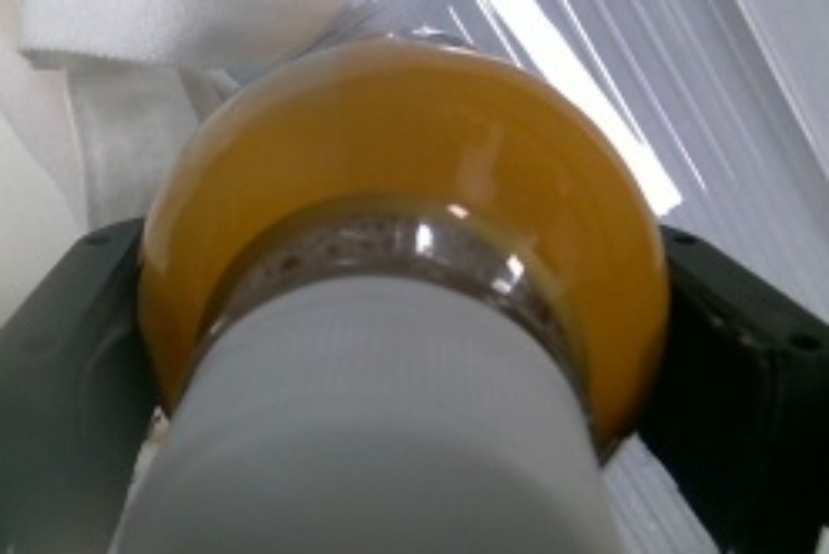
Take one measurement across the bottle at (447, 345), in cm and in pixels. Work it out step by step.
Real span ≈ 5.9 cm
Endpoints: (143, 320), (655, 362)
Span in the image = sqrt((655 - 143)^2 + (362 - 320)^2) = 514 px
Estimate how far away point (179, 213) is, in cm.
8.3
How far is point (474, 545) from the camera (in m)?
0.051
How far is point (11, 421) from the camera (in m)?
0.070
